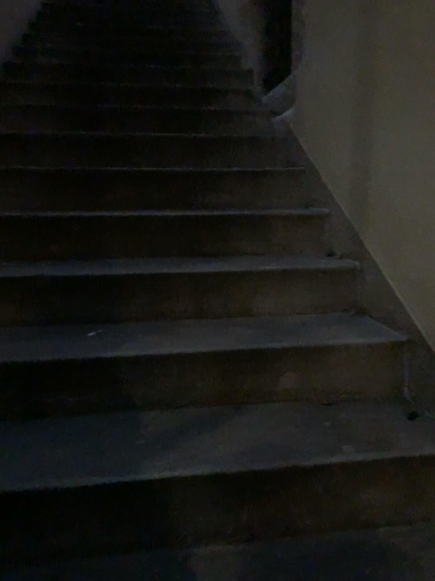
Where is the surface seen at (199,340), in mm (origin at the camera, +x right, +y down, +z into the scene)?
(-52, 169, 1452)

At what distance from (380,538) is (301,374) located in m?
0.46

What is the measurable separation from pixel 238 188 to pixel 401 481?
1.49m

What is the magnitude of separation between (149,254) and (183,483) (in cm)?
102

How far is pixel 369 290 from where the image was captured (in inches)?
66.5

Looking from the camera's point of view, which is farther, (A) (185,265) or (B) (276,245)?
(B) (276,245)

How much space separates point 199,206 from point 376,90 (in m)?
0.85

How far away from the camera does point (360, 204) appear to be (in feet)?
5.74

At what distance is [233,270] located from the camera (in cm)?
170

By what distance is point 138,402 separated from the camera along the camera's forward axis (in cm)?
137

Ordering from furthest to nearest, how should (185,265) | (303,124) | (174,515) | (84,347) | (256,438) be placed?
(303,124) > (185,265) > (84,347) > (256,438) > (174,515)

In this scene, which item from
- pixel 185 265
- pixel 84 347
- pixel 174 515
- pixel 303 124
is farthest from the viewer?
pixel 303 124

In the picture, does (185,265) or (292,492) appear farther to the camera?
(185,265)

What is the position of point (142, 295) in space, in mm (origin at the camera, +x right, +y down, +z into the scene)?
(-251, 37, 1639)

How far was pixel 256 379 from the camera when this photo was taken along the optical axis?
141 cm

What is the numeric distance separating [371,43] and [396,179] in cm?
50

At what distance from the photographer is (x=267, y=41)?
3.26 m

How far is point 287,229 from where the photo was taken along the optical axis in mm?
2033

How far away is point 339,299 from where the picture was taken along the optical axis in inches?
68.5

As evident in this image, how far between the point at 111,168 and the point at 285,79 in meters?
1.14

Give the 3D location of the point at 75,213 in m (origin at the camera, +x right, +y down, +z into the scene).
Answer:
(-0.56, -0.28, 1.92)

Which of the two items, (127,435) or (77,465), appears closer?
(77,465)

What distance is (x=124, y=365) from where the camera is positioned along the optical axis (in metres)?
1.34
